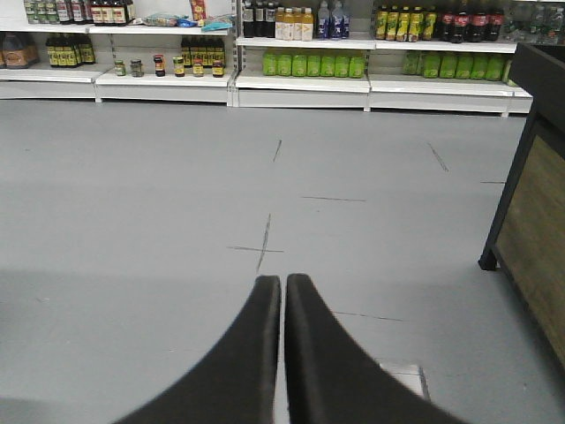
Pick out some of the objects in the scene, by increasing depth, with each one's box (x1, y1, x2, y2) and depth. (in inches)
1. dark soda bottle: [449, 0, 470, 43], 108.2 in
2. orange juice bottle: [293, 7, 303, 41], 108.8 in
3. orange juice bottle: [301, 8, 314, 41], 109.0 in
4. white store shelf: [374, 41, 516, 54], 109.3 in
5. orange juice bottle: [282, 8, 295, 41], 109.9 in
6. dark soda bottle: [484, 9, 504, 42], 110.3 in
7. white store shelf: [89, 25, 230, 36], 112.2 in
8. white store shelf: [237, 33, 375, 49], 113.2 in
9. white store shelf: [369, 74, 524, 97], 117.2 in
10. small glass jar: [154, 55, 166, 77], 117.4 in
11. small glass jar: [131, 59, 144, 78], 117.6 in
12. small glass jar: [173, 57, 185, 77], 117.7 in
13. green bottle: [439, 52, 457, 79], 117.9 in
14. white store shelf: [95, 70, 230, 88], 118.8 in
15. small glass jar: [212, 60, 224, 78], 119.0 in
16. small glass jar: [192, 57, 204, 77], 119.1 in
17. white store shelf: [236, 68, 370, 94], 119.3 in
18. small glass jar: [115, 60, 126, 77], 119.5 in
19. white store shelf: [0, 63, 111, 84], 121.3 in

